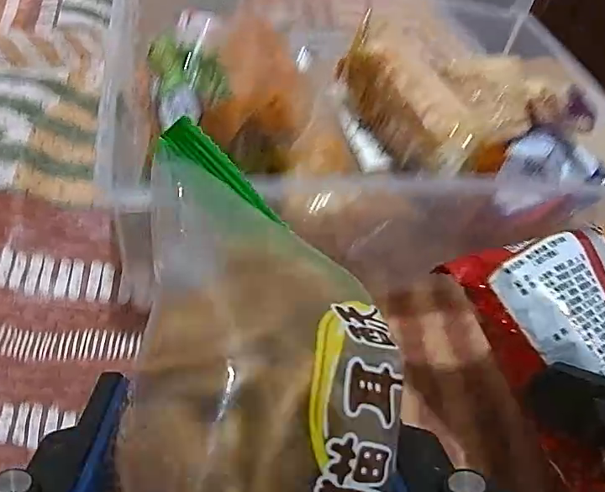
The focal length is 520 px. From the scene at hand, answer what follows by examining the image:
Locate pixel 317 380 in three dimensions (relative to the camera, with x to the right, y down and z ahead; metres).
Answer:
(0.003, 0.022, 0.081)

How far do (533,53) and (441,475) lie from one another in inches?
11.35

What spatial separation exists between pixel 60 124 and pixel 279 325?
0.689ft

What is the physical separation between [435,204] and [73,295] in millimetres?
145

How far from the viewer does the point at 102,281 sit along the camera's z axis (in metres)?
0.203

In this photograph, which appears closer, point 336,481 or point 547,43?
point 336,481

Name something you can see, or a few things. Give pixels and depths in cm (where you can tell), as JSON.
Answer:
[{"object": "clear snack bag", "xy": [241, 415]}, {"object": "plastic bin", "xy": [409, 206], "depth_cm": 17.4}]

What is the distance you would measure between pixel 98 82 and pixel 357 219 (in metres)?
0.193

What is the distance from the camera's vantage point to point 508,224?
7.92 inches

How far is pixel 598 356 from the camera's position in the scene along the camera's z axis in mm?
131

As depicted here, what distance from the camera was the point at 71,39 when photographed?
0.322m

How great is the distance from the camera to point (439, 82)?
0.206 m

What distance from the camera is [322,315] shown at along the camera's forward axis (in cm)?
8.9

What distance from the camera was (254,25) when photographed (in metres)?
0.179

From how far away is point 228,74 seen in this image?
0.158 m

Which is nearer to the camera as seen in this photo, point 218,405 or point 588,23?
point 218,405

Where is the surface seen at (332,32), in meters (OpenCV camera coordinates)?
(0.019, -0.123, 0.282)

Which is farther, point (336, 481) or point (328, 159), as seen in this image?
point (328, 159)
